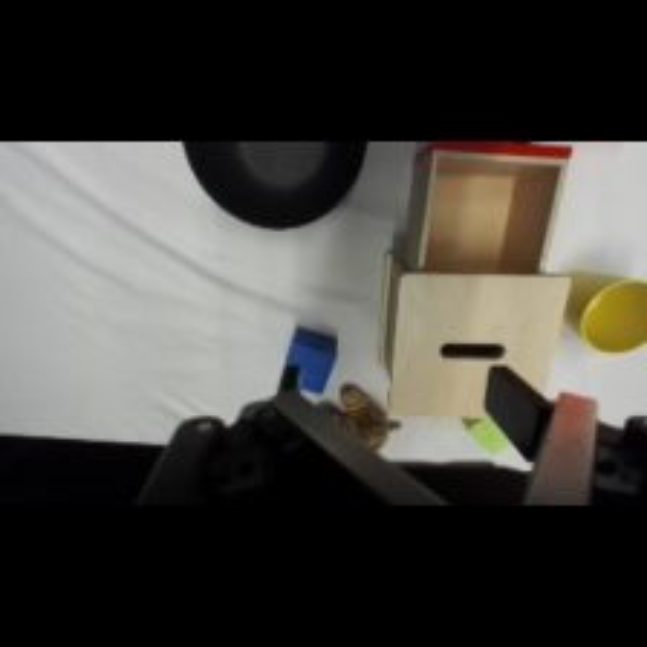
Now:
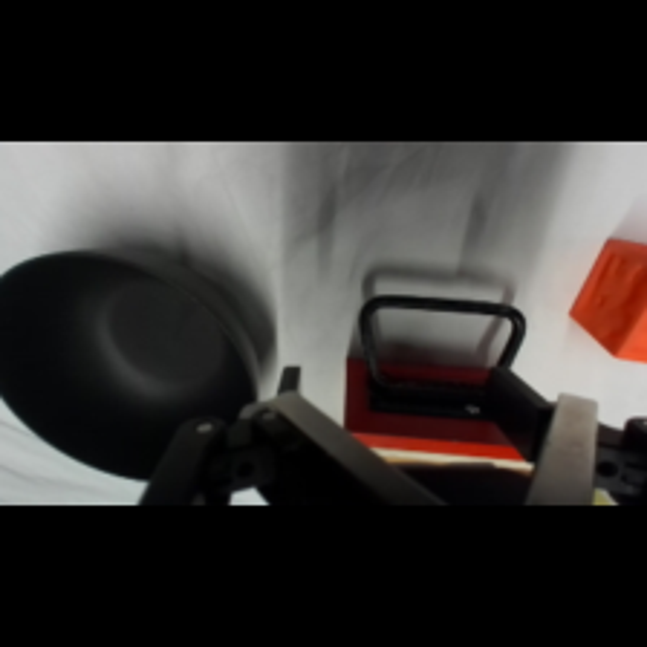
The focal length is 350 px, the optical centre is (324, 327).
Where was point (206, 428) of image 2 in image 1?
on the gripper
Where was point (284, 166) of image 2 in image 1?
out of view
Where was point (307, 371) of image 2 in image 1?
[384, 169]
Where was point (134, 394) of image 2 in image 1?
[252, 190]
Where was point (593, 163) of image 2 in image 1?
out of view
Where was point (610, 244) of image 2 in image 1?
out of view
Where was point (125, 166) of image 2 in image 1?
out of view
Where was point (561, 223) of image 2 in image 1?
out of view
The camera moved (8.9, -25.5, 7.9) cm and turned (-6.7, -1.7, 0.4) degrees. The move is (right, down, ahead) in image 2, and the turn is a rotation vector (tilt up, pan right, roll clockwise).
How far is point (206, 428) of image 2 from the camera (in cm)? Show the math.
Match in image 1: it moves with the camera, so can't triangulate
Estimated depth ≈ 10.1 cm
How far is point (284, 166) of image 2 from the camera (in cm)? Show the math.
Match in image 1: out of view, so can't triangulate
Estimated depth ≈ 21.4 cm
